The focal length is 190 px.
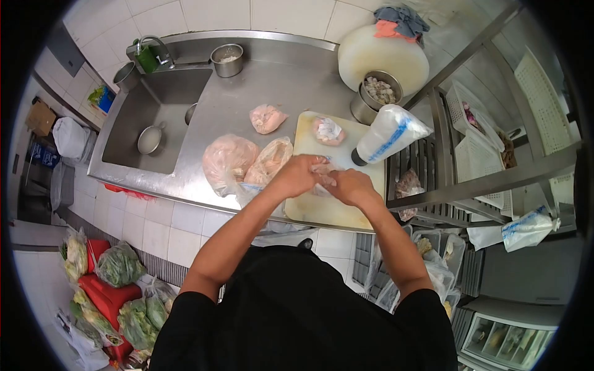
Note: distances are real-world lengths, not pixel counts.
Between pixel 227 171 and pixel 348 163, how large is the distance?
1.326 ft

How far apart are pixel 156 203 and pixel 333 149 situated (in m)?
1.519

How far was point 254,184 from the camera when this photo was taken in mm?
577

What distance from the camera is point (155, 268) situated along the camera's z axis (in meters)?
1.246

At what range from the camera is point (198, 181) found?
60.0 centimetres

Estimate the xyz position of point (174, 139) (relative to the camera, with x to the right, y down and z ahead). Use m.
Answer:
(-0.739, -0.312, 0.931)

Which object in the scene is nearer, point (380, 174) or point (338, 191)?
point (338, 191)

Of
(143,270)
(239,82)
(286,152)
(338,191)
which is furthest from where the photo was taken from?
(143,270)

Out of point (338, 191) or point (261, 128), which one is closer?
point (338, 191)

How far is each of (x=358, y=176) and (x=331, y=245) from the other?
1169 millimetres

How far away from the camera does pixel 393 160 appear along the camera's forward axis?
0.862 metres

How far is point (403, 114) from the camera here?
0.354 metres

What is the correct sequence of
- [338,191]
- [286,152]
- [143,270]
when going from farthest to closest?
[143,270] > [286,152] > [338,191]

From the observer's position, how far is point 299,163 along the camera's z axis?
36.5 centimetres

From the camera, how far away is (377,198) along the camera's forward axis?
0.376 m

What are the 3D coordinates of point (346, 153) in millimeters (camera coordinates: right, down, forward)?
(172, -136, 652)

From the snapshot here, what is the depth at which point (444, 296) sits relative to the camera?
87.4cm

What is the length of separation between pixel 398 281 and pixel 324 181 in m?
0.315

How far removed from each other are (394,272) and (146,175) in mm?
876

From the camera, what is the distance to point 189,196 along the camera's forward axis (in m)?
0.590

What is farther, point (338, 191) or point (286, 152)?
point (286, 152)

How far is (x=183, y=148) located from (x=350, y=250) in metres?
1.390

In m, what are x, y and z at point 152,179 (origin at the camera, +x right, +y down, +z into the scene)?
(-0.553, -0.046, 0.568)
